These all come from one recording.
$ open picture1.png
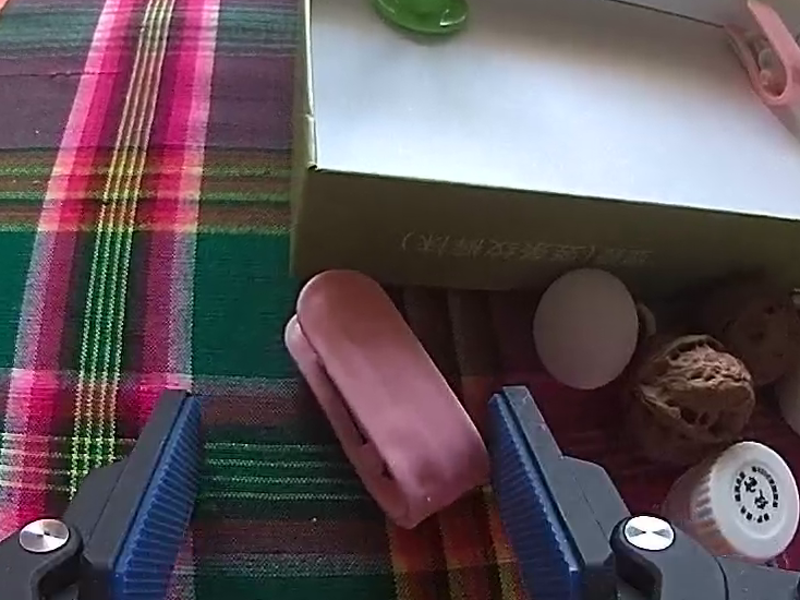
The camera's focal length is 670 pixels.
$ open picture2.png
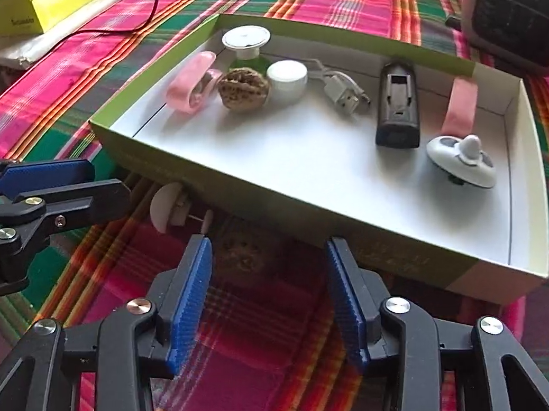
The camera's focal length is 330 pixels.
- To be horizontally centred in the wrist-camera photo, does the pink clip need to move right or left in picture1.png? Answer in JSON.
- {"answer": "left"}
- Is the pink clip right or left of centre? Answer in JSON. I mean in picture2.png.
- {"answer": "left"}
